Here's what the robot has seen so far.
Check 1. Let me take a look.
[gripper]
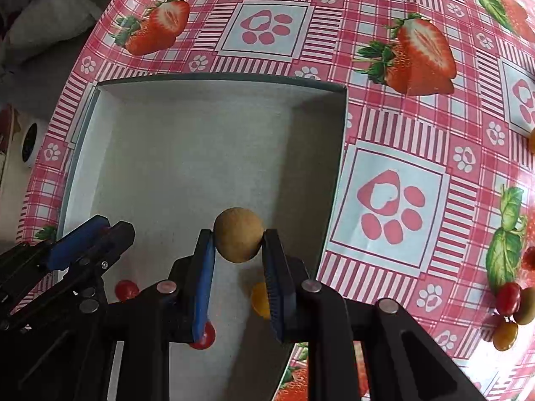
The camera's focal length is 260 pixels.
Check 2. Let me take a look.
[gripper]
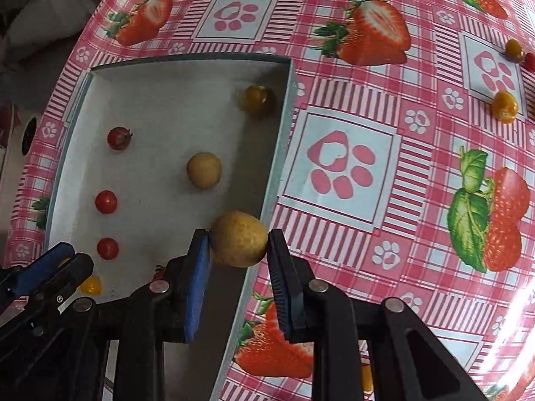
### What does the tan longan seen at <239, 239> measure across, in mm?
26 millimetres

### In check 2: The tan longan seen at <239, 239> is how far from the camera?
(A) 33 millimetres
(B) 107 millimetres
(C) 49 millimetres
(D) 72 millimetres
(B) 107 millimetres

